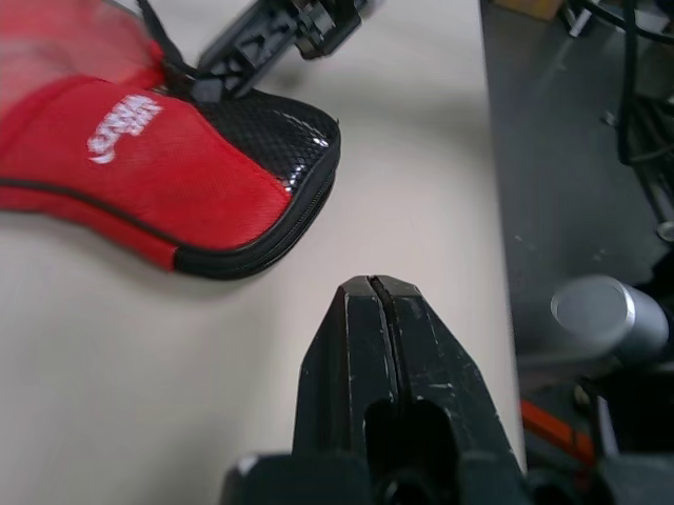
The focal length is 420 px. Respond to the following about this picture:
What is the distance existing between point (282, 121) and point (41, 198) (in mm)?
109

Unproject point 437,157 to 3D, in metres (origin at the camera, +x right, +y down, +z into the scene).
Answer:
(0.062, -0.060, 0.255)

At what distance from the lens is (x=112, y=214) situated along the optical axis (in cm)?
16.3

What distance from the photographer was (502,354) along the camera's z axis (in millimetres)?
181

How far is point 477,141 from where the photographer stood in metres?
0.276

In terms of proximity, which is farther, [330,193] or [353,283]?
[330,193]

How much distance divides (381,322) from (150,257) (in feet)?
0.404

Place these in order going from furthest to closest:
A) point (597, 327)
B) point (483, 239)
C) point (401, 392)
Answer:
point (597, 327), point (483, 239), point (401, 392)

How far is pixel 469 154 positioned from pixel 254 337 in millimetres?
183

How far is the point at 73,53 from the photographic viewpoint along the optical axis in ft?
0.689

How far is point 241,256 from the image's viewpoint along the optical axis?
0.166 meters

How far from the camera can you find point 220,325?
161 millimetres

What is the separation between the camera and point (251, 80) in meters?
0.215

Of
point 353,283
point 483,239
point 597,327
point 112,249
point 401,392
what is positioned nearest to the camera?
point 401,392

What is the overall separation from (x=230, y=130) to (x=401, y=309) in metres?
0.151

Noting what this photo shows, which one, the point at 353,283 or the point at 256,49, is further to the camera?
the point at 256,49

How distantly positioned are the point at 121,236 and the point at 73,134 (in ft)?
0.163

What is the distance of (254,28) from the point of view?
20.2 cm

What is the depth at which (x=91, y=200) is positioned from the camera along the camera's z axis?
164 millimetres

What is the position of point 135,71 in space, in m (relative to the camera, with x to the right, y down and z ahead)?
(-0.106, -0.097, 0.217)

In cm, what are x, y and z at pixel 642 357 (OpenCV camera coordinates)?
(23.3, 7.8, 31.2)

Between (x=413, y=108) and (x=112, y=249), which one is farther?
(x=413, y=108)

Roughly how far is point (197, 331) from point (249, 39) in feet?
0.471
